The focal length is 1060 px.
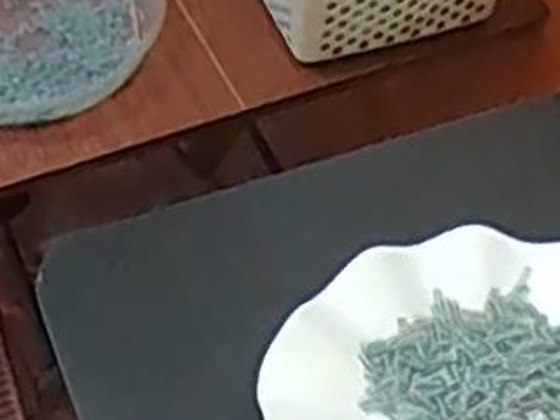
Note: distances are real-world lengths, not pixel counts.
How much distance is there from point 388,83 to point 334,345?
0.500 m

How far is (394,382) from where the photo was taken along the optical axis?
44.3 cm

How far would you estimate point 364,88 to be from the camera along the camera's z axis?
907 millimetres

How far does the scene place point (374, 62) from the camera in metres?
0.904

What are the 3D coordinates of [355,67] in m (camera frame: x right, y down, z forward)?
(0.060, -0.116, 0.901)

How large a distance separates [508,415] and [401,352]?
0.179 feet

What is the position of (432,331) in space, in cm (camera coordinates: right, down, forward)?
(6.4, 5.2, 46.0)

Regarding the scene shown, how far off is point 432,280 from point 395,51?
1.543 feet

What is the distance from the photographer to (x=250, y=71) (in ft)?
2.989

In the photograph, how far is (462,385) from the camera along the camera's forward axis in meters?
0.435

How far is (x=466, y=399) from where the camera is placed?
42.9 centimetres

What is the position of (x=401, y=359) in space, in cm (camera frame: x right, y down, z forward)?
(5.0, 6.3, 44.9)

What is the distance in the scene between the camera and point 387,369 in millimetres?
447

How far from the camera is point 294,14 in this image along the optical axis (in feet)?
2.812

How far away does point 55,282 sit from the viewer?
484 millimetres

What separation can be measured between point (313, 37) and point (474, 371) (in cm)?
47.7
